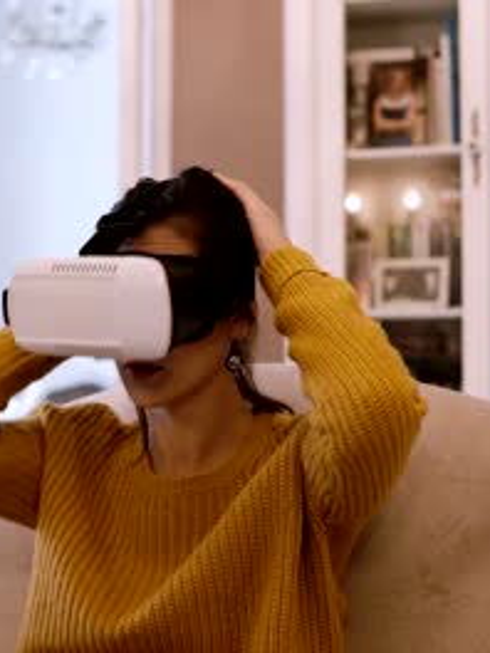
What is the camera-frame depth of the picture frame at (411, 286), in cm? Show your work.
Edges: (373, 283), (450, 283)
Physical span across the line of sight: about 18.0 cm
Span in pixels = 450 - 373 = 77 px
Focal length: about 1150 px
Distance = focal length * physical span / span in pixels = 1150 * 18.0 / 77 = 268.8 cm
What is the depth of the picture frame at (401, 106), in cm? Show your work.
Edges: (398, 60), (398, 145)
Physical span across the line of sight: about 20.2 cm
Span in pixels = 145 - 60 = 85 px
Distance = focal length * physical span / span in pixels = 1150 * 20.2 / 85 = 273.3 cm
